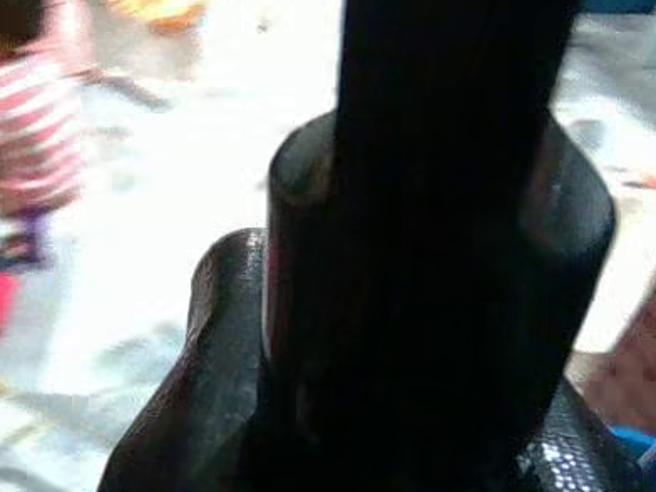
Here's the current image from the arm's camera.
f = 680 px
the surface at 199,338/the surface at 67,322 closer to camera - The surface at 199,338.
the surface at 19,163/the surface at 226,451 closer to camera - The surface at 226,451.
the surface at 181,392/the surface at 46,258 closer to camera - The surface at 181,392.
distance camera to the surface at 64,444 - 87cm.
